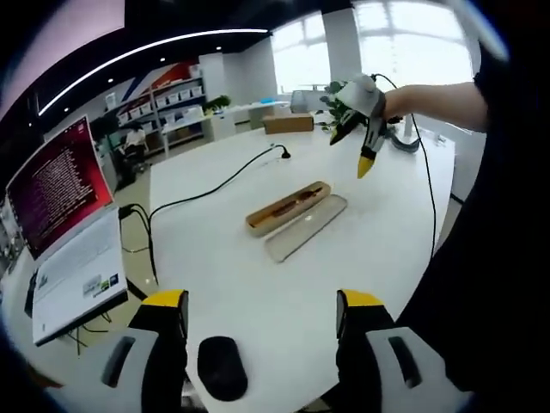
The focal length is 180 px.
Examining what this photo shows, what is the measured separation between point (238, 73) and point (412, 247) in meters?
5.37

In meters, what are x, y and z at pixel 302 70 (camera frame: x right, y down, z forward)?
(0.583, -2.520, 2.557)

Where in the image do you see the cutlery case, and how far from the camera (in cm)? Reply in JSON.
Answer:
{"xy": [287, 208], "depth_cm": 40.4}

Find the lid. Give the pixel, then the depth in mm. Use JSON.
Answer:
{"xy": [307, 226], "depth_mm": 373}

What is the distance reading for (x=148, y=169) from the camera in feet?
10.93

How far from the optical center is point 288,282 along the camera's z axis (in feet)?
0.91

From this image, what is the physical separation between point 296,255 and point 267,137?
2.682 feet

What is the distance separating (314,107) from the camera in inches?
57.14

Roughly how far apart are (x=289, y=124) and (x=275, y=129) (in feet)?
0.29

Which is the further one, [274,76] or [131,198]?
[274,76]

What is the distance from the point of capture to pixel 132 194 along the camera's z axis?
2468 mm

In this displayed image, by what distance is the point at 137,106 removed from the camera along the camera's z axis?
10.322ft

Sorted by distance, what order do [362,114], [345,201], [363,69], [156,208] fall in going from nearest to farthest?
[362,114]
[345,201]
[156,208]
[363,69]

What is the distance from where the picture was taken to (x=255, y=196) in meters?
0.49

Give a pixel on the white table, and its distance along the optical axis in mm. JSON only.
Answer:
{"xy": [386, 249], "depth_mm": 292}

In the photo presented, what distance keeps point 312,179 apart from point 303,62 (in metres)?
3.20

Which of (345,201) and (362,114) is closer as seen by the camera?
(362,114)

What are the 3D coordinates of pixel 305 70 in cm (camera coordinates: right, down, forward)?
(63.3, -245.5, 250.7)

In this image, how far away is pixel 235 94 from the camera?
420.3cm

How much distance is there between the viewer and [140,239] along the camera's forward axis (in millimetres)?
1544
